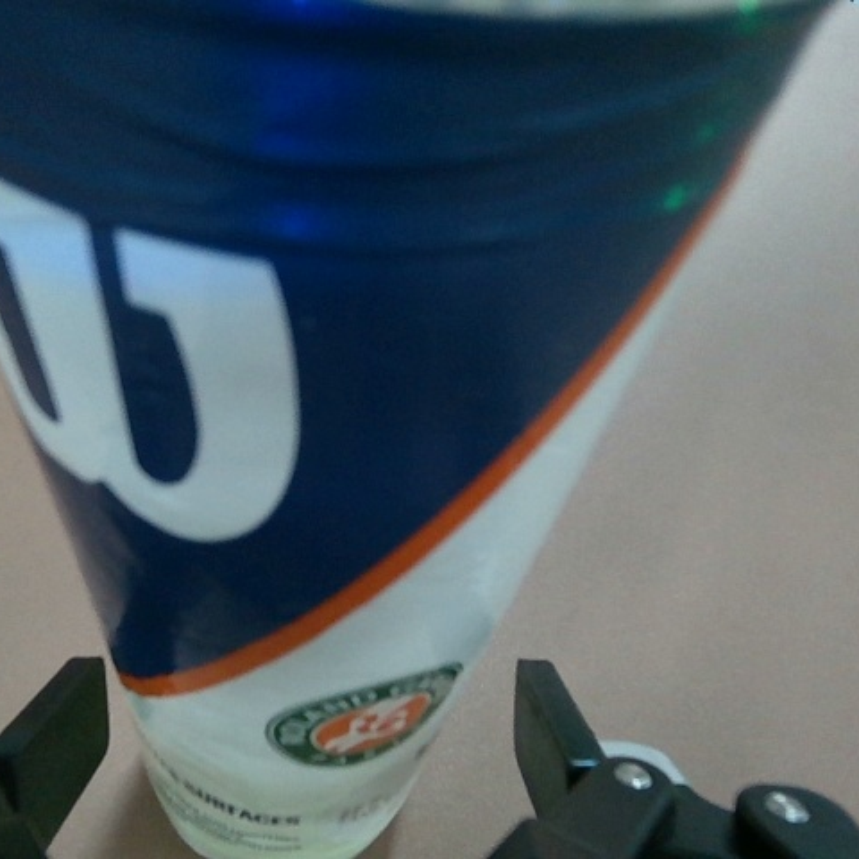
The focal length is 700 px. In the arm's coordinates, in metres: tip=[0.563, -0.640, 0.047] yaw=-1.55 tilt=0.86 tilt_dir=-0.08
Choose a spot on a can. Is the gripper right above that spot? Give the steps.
Can: at (314, 446)
Going straight down, the gripper lands at: (311, 699)
Gap right in the picture ≈ -0.004 m
Gap up in the picture ≈ -0.010 m (as if seen from straight overhead; perspective puts the point's pixel above the landing spot)
Picture right, in the arm's axes = (cos(yaw), sin(yaw)) = (cos(-1.55), sin(-1.55)) = (0.021, -1.000)
Picture up, in the arm's axes = (-sin(yaw), cos(yaw)) = (1.000, 0.021)
Move = gap right × picture right + gap up × picture up = -0.004 × (0.021, -1.000) + (-0.010) × (1.000, 0.021) = (-0.010, 0.004) m
Target = tip + move = (0.563, -0.640) + (-0.010, 0.004) = (0.553, -0.636) m
Length of the move = √((-0.010)² + 0.004²) = 0.011 m
Lined up (within 0.02 m)? 0.011 < 0.02, so yes
